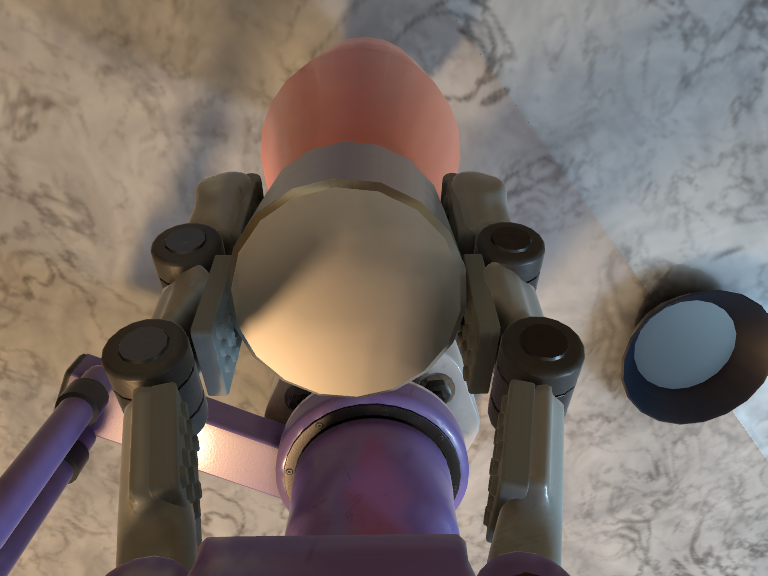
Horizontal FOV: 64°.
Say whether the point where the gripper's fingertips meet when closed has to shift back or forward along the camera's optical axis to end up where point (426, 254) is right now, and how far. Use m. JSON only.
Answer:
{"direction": "back", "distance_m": 0.027}

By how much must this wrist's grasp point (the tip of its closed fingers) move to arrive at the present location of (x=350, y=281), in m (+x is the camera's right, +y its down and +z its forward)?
(0.001, 0.009, -0.025)

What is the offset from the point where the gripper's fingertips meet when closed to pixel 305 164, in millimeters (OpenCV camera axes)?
(-8, -13, -15)

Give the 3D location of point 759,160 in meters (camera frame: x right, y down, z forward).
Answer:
(0.247, -0.084, 0.405)

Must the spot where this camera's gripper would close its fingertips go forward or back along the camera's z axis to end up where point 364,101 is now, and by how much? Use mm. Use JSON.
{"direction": "forward", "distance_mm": 34}

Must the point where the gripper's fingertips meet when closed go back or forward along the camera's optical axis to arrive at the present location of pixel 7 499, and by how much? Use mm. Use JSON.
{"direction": "forward", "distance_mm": 131}

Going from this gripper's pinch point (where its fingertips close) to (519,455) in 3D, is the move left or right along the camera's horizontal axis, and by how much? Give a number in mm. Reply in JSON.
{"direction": "right", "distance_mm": 25}

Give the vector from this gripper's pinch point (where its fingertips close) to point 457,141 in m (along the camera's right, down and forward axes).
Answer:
(0.032, -0.040, 0.079)

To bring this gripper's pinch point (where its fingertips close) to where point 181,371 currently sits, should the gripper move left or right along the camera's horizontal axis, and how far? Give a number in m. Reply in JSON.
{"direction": "left", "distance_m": 0.024}

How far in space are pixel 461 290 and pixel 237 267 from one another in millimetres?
38

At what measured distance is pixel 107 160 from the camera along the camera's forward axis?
1.305 feet

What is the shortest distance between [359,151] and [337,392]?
1.83 inches

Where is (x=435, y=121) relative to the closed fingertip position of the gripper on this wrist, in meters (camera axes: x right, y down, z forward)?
(0.022, -0.039, 0.053)

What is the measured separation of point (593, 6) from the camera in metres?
0.366

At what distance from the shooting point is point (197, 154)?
1.303ft

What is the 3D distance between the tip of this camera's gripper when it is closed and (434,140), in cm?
5.6

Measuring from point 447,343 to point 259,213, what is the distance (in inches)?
1.56

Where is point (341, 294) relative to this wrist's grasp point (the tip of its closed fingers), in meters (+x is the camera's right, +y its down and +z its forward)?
(-0.001, 0.011, -0.024)

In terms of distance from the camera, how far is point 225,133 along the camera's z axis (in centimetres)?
39.2

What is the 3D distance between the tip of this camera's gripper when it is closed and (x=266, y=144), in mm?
77
